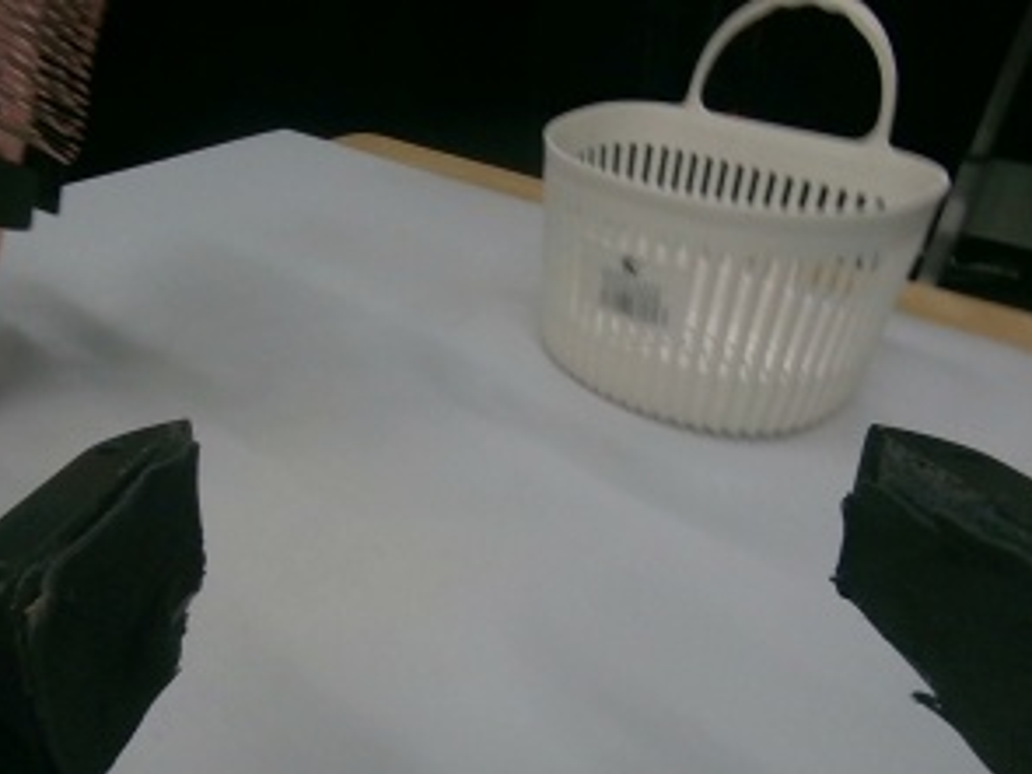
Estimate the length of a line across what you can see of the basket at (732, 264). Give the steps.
Actual span: about 14.6 cm
Opposite edges: (543, 218), (935, 218)
Span in the image = 935 - 543 = 392 px
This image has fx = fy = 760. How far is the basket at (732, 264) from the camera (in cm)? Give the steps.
Distance from the camera = focal length * actual span / span in the image = 760 * 14.6 / 392 = 28.3 cm
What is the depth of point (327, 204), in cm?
54.8
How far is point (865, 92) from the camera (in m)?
1.60
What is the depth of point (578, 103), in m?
1.52
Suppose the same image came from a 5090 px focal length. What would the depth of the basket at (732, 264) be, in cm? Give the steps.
Distance from the camera = focal length * actual span / span in the image = 5090 * 14.6 / 392 = 189.6 cm
